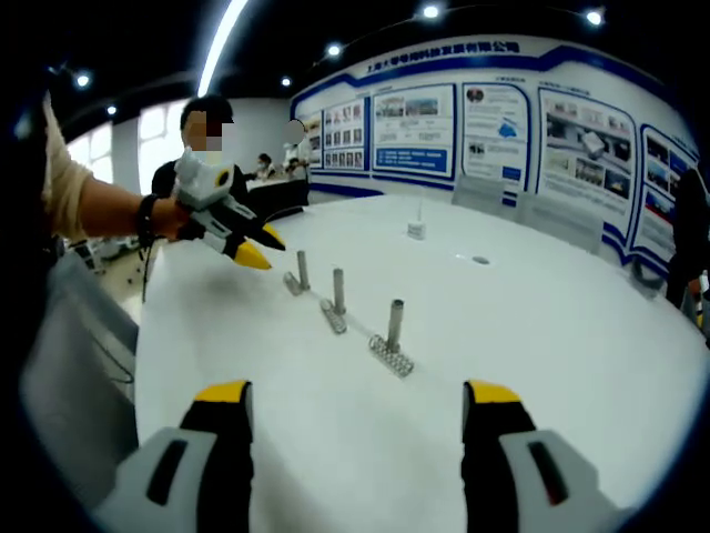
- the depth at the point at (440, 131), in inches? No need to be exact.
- 76 inches
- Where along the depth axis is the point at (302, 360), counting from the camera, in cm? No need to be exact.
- 21 centimeters
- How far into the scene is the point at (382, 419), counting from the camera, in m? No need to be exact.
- 0.16 meters
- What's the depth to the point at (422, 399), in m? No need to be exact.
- 0.17 meters
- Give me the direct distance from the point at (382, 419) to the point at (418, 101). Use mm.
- 2745 millimeters
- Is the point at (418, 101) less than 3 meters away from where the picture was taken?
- yes
